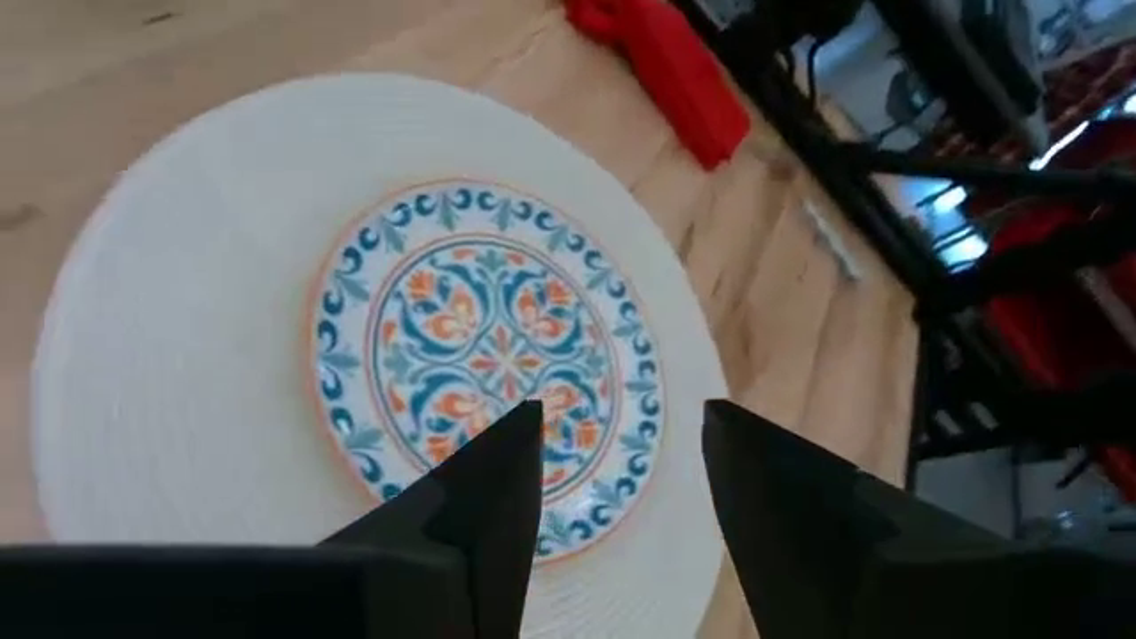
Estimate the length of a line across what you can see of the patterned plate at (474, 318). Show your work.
Actual span ≈ 20.4 cm
Opposite edges: (316, 294), (663, 429)
Apparent span = √((663 - 316)² + (429 - 294)²) = 372 px
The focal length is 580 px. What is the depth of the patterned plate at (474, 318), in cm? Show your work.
Depth = focal length × actual span / apparent span = 580 × 20.4 / 372 = 31.8 cm
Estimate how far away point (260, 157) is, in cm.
27.8
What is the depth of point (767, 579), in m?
0.079
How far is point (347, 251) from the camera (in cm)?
26.9
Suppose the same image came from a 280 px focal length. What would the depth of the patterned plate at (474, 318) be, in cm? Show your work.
Depth = focal length × actual span / apparent span = 280 × 20.4 / 372 = 15.4 cm
